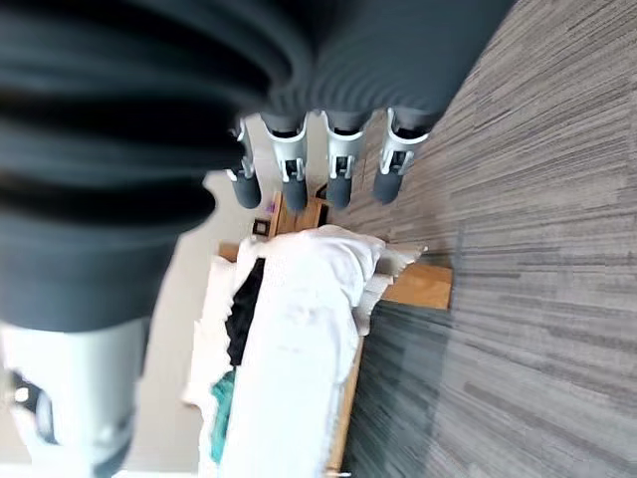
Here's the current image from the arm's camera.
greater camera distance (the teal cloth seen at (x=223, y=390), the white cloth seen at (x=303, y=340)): teal cloth
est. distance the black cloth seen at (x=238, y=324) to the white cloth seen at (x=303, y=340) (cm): 20
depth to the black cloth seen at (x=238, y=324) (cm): 89
